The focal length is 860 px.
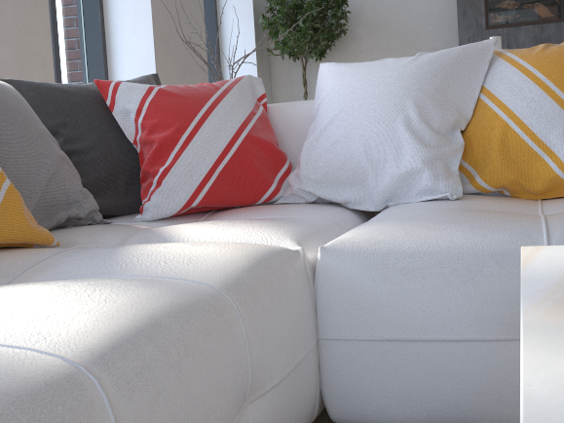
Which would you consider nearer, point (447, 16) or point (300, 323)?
point (300, 323)

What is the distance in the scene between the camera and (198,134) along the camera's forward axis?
2.27 m

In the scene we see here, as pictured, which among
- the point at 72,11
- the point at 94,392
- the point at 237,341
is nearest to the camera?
the point at 94,392

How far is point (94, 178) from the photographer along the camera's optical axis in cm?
229

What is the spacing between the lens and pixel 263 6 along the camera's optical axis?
802cm

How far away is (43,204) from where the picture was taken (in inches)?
76.3

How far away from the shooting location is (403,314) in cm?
158

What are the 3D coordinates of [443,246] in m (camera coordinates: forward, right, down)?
(1.58, 0.29, 0.06)

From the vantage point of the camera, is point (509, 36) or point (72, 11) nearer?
point (72, 11)

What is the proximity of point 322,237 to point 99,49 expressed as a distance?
410 centimetres

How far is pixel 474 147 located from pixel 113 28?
12.8ft

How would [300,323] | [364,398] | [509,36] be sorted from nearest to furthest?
[300,323] → [364,398] → [509,36]

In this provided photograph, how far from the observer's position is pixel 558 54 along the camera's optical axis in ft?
7.10

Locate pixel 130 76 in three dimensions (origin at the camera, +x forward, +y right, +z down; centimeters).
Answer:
(559, -99, -88)

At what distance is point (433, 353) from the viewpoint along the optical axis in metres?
1.57

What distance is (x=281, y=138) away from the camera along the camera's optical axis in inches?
100

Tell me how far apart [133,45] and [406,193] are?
3.77m

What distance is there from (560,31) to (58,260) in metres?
6.51

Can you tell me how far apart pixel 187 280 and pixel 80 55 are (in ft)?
15.0

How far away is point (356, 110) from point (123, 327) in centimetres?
141

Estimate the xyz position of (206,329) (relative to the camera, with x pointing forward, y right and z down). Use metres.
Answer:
(1.09, -0.10, 0.15)

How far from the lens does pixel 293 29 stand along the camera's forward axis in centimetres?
781

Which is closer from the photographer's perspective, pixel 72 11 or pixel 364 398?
pixel 364 398
